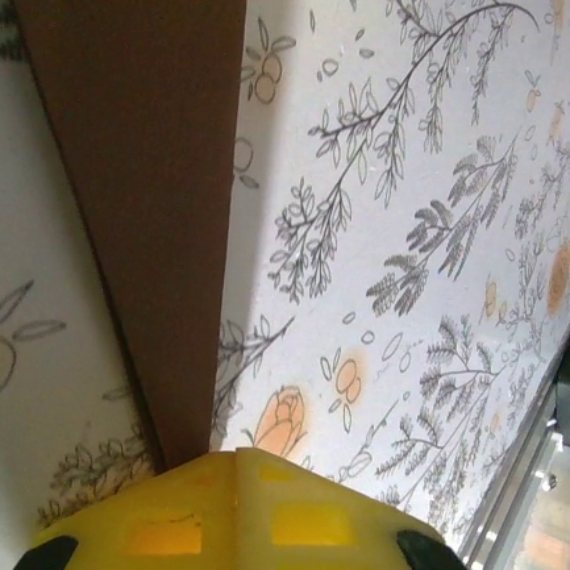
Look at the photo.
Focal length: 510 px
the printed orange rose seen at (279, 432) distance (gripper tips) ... 1.9 cm
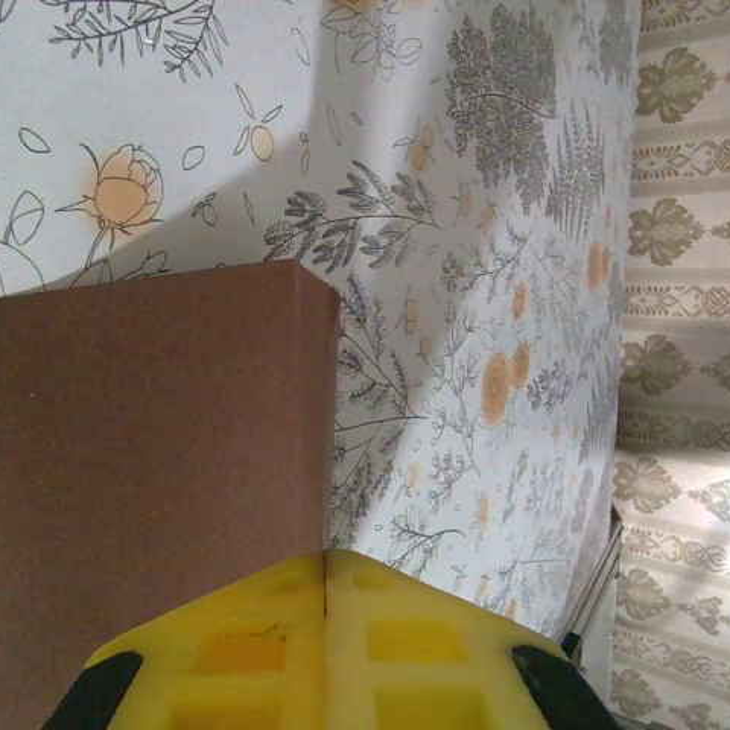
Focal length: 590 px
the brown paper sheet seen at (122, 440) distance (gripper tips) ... 4.7 cm
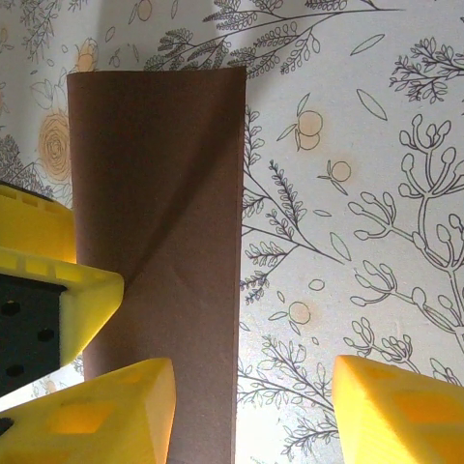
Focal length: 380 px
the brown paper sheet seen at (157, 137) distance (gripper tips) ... 11.5 cm
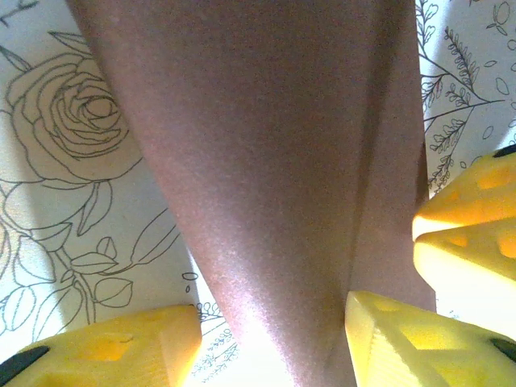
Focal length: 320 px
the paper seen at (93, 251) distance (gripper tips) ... 5.0 cm
